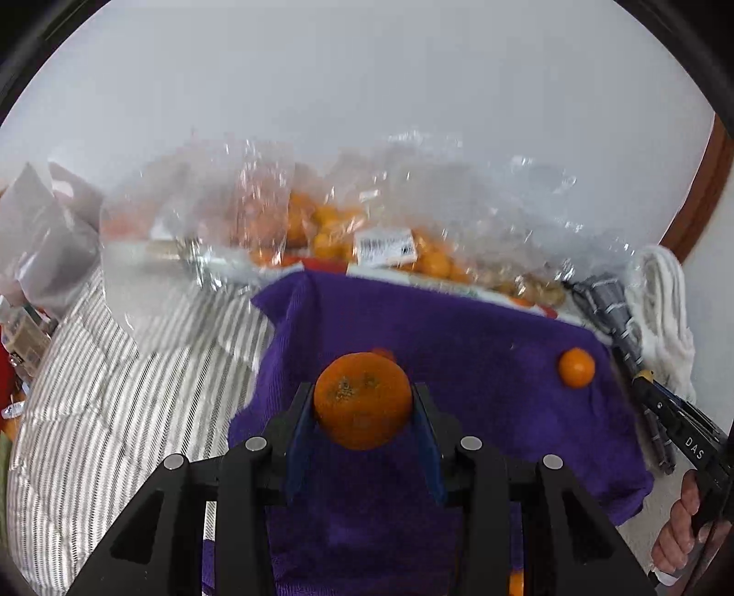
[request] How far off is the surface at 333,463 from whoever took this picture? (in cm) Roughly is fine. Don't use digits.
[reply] Fifteen centimetres
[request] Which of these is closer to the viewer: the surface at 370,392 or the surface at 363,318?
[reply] The surface at 370,392
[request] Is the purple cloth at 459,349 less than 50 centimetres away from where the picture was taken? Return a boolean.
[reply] True
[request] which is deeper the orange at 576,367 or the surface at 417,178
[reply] The surface at 417,178
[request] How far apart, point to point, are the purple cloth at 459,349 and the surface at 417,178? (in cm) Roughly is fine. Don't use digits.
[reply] Eighteen centimetres
